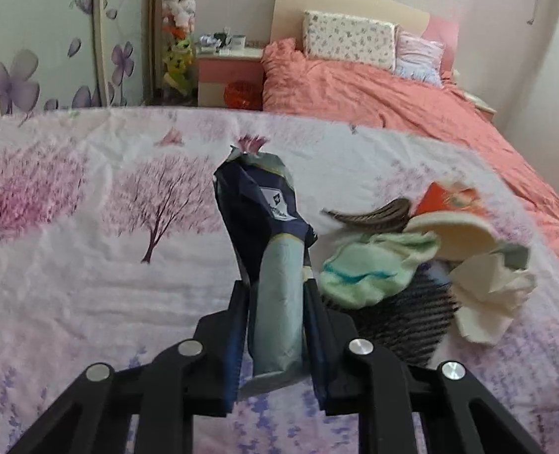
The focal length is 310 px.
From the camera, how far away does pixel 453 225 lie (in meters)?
0.228

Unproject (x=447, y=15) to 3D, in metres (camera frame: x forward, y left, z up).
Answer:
(1.740, -1.364, 1.690)

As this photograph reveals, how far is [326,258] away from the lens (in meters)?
0.248

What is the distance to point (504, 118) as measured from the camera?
2404mm

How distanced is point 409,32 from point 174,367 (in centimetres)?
247.2

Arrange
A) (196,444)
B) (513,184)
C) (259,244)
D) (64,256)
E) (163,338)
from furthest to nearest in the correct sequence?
(513,184)
(64,256)
(163,338)
(196,444)
(259,244)

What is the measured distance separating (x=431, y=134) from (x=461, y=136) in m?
0.230

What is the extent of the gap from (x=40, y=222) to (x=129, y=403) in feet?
0.826

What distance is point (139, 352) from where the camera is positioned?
0.548ft

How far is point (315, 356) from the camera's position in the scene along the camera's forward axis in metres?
0.077

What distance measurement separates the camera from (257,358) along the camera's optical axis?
88 millimetres

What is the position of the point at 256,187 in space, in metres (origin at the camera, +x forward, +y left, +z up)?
(0.119, 0.009, 0.015)

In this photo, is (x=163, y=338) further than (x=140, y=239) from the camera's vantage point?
No

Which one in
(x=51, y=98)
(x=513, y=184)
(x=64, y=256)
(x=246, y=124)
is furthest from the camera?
(x=513, y=184)

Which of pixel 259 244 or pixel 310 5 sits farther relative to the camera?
pixel 310 5

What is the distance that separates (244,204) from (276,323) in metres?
0.048

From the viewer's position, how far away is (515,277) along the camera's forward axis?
0.191 m

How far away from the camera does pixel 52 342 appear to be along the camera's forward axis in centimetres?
15.3

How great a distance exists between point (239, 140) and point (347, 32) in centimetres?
183.1

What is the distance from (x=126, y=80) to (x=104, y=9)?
1.811 ft

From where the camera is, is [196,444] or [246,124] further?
[246,124]

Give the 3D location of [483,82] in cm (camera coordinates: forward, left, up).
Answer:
(214.9, -191.8, 133.2)

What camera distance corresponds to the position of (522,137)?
225.6 cm
